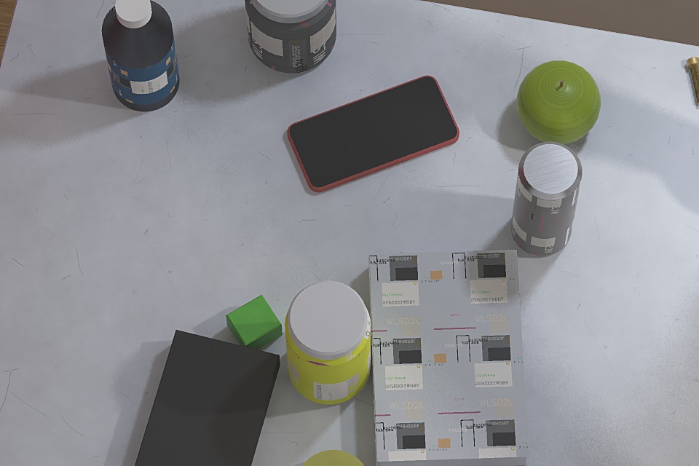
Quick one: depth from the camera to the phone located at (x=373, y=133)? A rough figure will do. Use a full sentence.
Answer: The image puts the phone located at (x=373, y=133) at a depth of 2.4 metres.
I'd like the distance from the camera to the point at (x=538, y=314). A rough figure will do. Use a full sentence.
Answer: The image puts the point at (x=538, y=314) at a depth of 2.4 metres.
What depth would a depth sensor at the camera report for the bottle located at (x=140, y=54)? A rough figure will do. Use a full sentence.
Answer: Relative to the camera, the bottle located at (x=140, y=54) sits at a depth of 2.4 metres.
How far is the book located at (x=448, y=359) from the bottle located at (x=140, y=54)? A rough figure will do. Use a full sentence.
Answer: The actual distance between the book located at (x=448, y=359) and the bottle located at (x=140, y=54) is close to 0.4 metres.
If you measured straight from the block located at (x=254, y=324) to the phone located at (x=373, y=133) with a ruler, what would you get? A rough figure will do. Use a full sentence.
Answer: In the real scene, the block located at (x=254, y=324) and the phone located at (x=373, y=133) are separated by 0.2 metres, point to point.
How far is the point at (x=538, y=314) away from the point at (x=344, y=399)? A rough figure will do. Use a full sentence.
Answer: The distance of the point at (x=538, y=314) from the point at (x=344, y=399) is about 0.2 metres.
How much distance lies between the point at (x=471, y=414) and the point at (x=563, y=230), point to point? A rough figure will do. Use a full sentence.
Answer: Measured in 3D, the distance from the point at (x=471, y=414) to the point at (x=563, y=230) is 0.2 metres.
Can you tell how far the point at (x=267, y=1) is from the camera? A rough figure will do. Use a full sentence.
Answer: Relative to the camera, the point at (x=267, y=1) sits at a depth of 2.4 metres.
